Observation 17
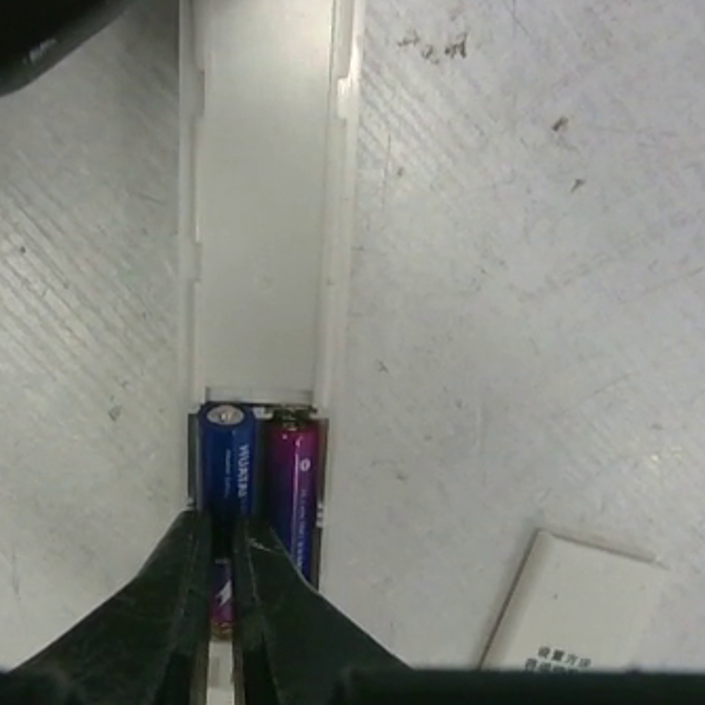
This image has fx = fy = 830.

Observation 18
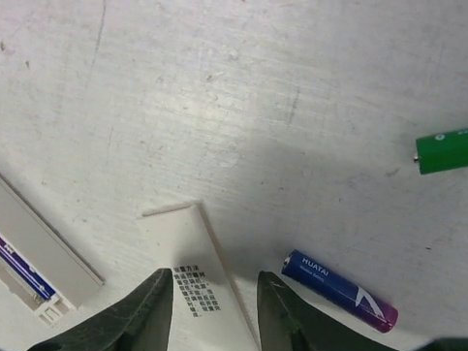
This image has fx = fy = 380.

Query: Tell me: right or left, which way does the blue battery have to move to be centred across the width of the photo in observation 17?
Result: Right.
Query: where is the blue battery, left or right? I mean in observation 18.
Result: Right.
